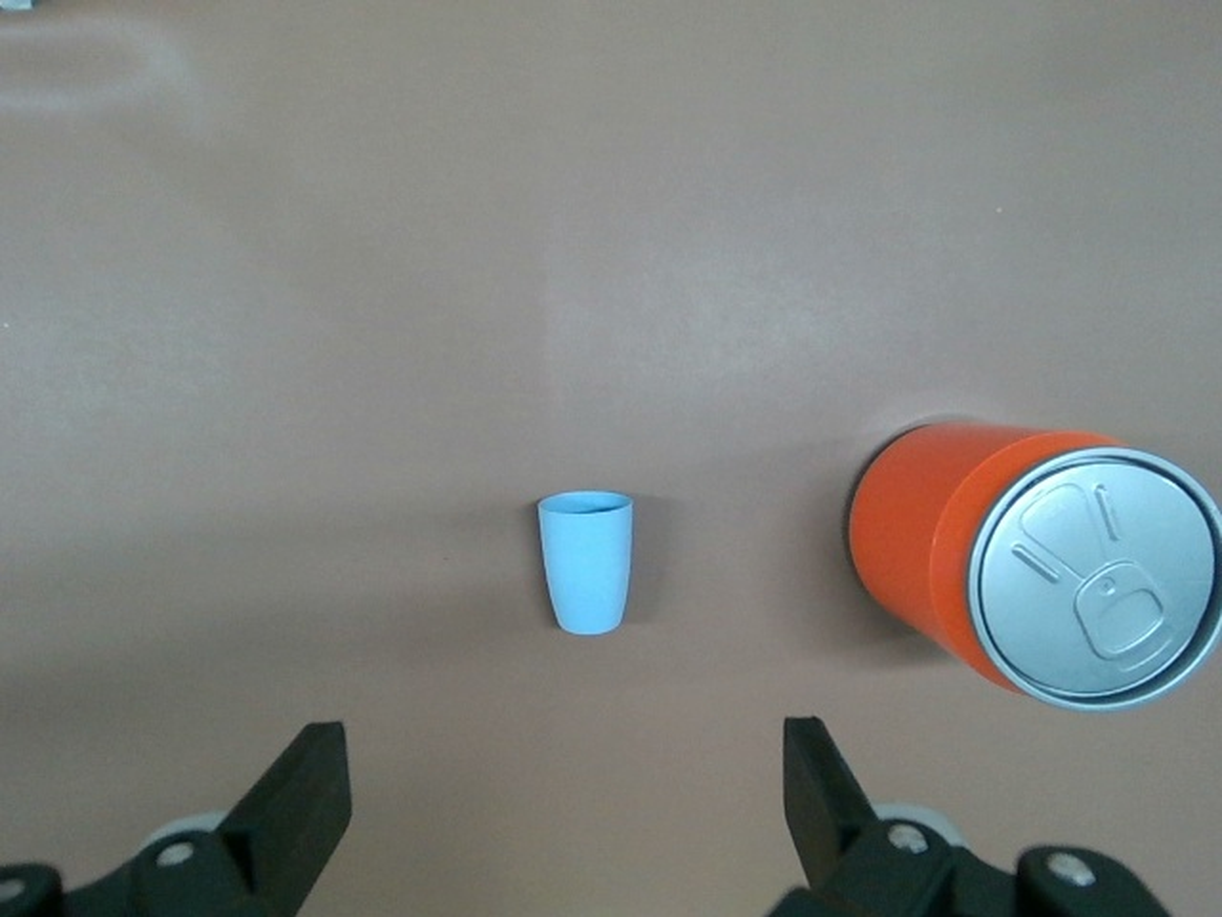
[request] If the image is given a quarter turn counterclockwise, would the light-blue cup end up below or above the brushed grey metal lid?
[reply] below
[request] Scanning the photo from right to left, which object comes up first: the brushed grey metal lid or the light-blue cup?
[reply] the brushed grey metal lid
